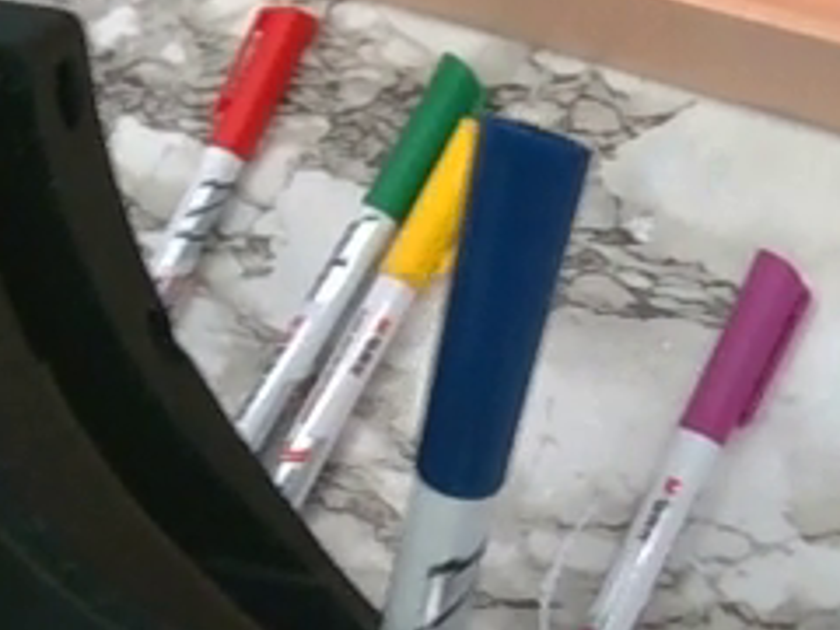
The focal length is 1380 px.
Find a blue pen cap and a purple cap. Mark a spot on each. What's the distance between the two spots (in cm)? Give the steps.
Blue pen cap: pixel (530, 173), depth ≈ 13.3 cm
Purple cap: pixel (771, 302), depth ≈ 28.8 cm
Offset across the image ≈ 6.5 cm
Depth offset = 28.8 - 13.3 = 15.5 cm
Distance = √(offset across the image² + depth offset²) = √(6.5² + 15.5²) = 16.8 cm
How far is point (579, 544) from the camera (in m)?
0.304
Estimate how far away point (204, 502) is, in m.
0.172
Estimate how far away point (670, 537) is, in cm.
28.8
